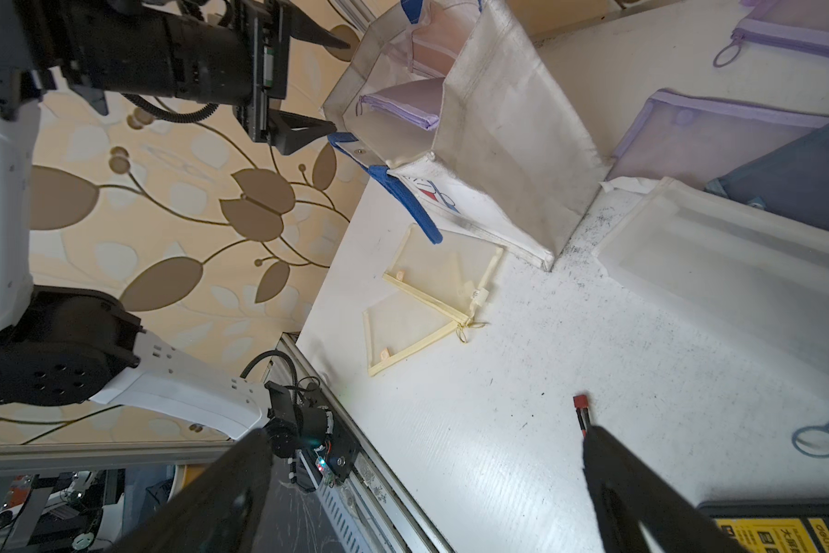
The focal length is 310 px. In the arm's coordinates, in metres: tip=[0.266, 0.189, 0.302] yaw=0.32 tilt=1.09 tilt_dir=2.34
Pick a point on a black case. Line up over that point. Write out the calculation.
Black case: pixel (784, 508)
Spot straight below the gripper: (616, 444)
Gap right in the picture ≈ 0.097 m
Gap up in the picture ≈ -0.035 m
Picture right, in the arm's axes = (cos(yaw), sin(yaw)) = (cos(0.32), sin(0.32)) = (0.949, 0.315)
Picture up, in the arm's axes = (-sin(yaw), cos(yaw)) = (-0.315, 0.949)
Move = gap right · picture right + gap up · picture up = 0.097 · (0.949, 0.315) + (-0.035) · (-0.315, 0.949) = (0.103, -0.003) m
New position = tip + move = (0.266, 0.189) + (0.103, -0.003) = (0.369, 0.186) m
Distance to move = √(0.103² + (-0.003)²) = 0.103 m
Lined up already (within 0.02 m)? 0.103 ≥ 0.02, so no
